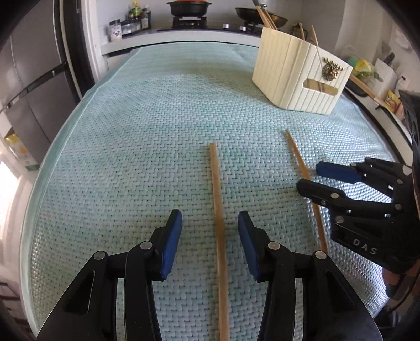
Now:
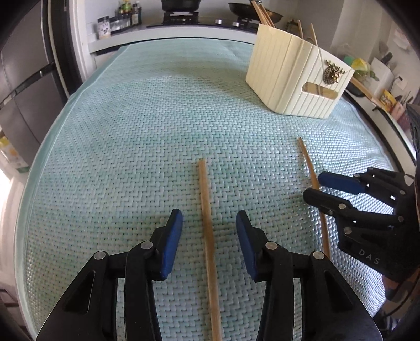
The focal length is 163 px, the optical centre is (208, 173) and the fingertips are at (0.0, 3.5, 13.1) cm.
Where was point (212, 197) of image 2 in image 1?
[223, 177]
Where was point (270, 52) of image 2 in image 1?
[273, 53]
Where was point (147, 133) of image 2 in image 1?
[162, 122]
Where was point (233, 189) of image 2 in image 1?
[240, 169]
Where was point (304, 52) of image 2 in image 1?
[302, 51]
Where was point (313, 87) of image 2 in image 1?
[314, 84]
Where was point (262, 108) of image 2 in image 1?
[267, 104]
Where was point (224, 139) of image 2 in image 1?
[232, 128]
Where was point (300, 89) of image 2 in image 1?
[301, 85]
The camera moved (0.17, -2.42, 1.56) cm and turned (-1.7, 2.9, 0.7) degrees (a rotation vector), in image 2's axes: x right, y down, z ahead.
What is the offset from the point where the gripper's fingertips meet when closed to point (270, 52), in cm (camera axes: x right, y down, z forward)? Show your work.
In image 1: (273, 53)
Lens distortion: too large to triangulate
Depth ≈ 17.6 cm
Right of the camera ≈ 9.1 cm
Down from the camera ≈ -17.8 cm
Offset = (right, down, depth) - fingertips = (9.1, -17.8, 17.6) - (0.0, 3.5, 13.1) = (9.1, -21.3, 4.5) cm
Is that point where the fingertips would close? no
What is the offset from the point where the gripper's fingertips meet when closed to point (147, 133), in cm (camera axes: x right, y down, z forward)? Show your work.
In image 1: (162, 122)
Lens distortion: small
Without the rotation = (162, 122) rotated by (1.7, -2.9, -0.7) degrees = (152, 116)
Parallax in y = 116 - 133 = -17 px
Pixels from centre = 116 - 173 = -57 px
Depth = (focal length * move down - pixels from centre * move ahead) / parallax = (163 * (-2.42) - (-57) * 1.56) / (-17) = (-394.46 - (-88.92)) / (-17) = -305.54 / (-17) = 18.0 cm
Right of the camera ≈ -7.3 cm
Down from the camera ≈ -4.8 cm
Offset = (right, down, depth) - fingertips = (-7.3, -4.8, 18.0) - (0.0, 3.5, 13.1) = (-7.3, -8.3, 4.9) cm
Is that point where the fingertips would close? no
